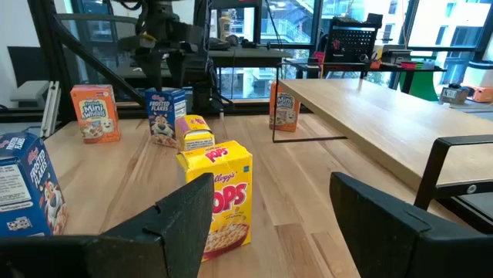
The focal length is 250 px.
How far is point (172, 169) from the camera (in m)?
0.468
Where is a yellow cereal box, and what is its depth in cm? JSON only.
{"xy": [194, 133], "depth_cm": 30.9}
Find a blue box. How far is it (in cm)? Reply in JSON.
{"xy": [165, 101], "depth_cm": 51.5}
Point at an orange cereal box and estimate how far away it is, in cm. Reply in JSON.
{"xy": [93, 96], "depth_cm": 52.1}
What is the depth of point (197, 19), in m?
0.653
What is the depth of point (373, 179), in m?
0.456
